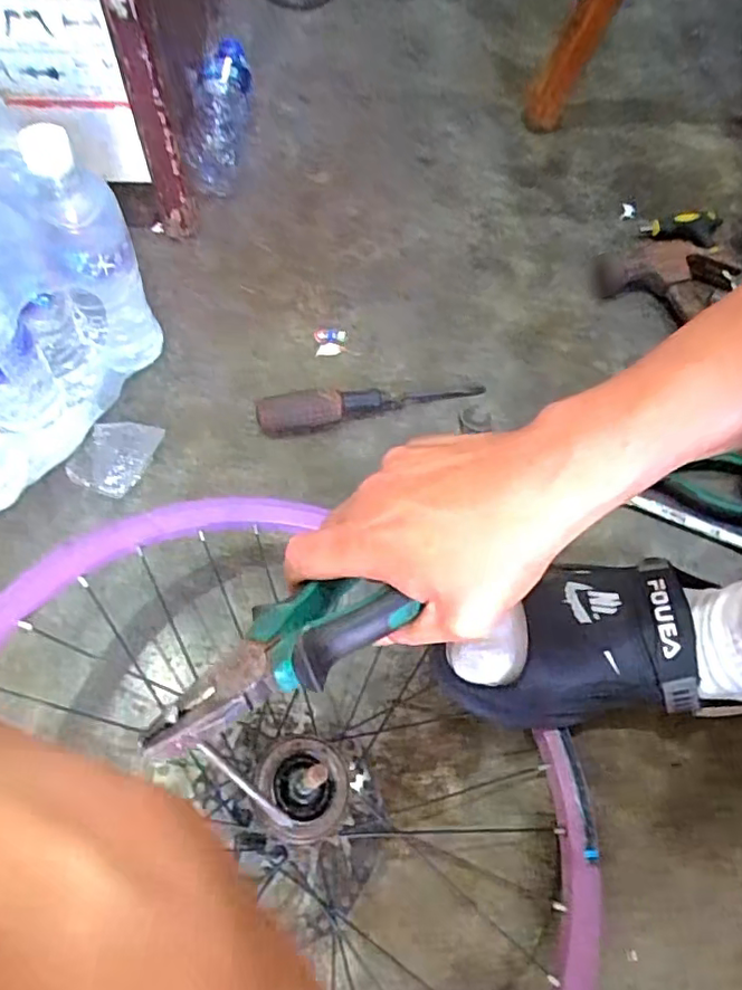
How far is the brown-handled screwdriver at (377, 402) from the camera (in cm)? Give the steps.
Opposite edges: (256, 421), (480, 385)
True span across the line of sight ≈ 20.5 cm
Apparent span = sqrt((480 - 256)^2 + (421 - 385)^2) = 227 px
Focal length ≈ 650 px
Distance from the camera = focal length * true span / apparent span = 650 * 20.5 / 227 = 58.7 cm
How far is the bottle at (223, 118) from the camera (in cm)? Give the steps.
Opposite edges: (227, 37), (211, 195)
True span across the line of sight ≈ 18.1 cm
Apparent span = sqrt((227 - 211)^2 + (195 - 37)^2) = 159 px
Distance from the camera = focal length * true span / apparent span = 650 * 18.1 / 159 = 74.0 cm
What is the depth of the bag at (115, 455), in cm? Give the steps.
Opposite edges: (133, 422), (96, 493)
True span across the line of sight ≈ 7.0 cm
Apparent span = sqrt((133 - 96)^2 + (493 - 422)^2) = 80 px
Distance from the camera = focal length * true span / apparent span = 650 * 7.0 / 80 = 56.9 cm
